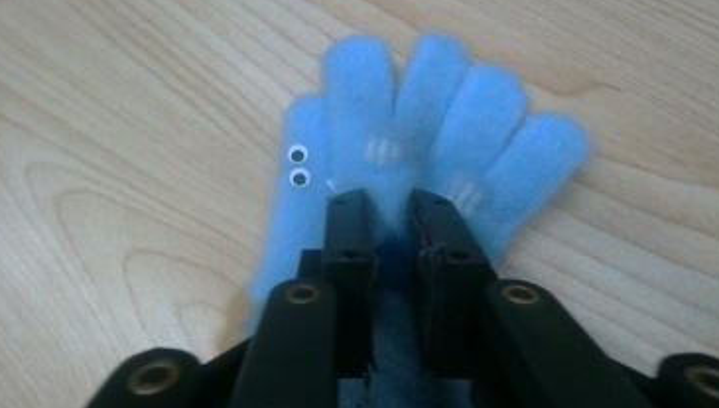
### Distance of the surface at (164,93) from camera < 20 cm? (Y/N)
Y.

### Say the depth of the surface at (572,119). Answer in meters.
0.13 m.

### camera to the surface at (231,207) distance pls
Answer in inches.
5 in.

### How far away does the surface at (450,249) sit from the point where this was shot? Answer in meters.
0.08 m.

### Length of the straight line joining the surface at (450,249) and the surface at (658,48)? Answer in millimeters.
116 mm.

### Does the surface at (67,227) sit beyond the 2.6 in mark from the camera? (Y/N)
Y.

